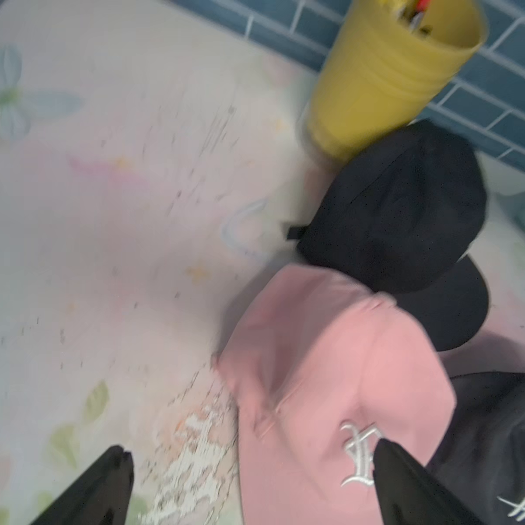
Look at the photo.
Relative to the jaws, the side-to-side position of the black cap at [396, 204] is one hundred twenty-four millimetres to the right.
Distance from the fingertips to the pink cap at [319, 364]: one hundred twenty-nine millimetres.
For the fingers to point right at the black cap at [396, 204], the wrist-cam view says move up.
